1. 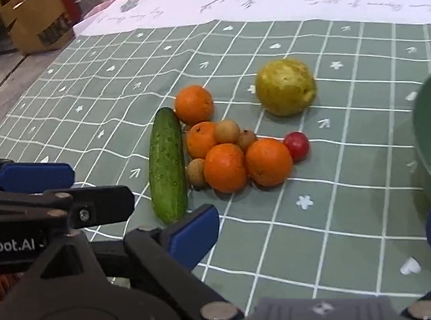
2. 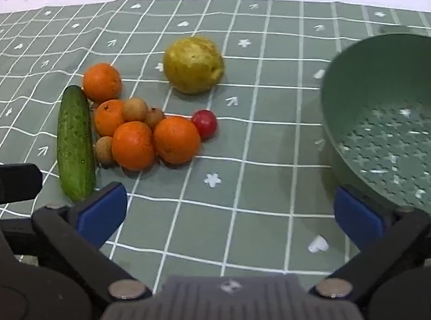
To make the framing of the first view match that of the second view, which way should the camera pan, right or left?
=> right
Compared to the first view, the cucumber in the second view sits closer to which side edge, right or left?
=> left
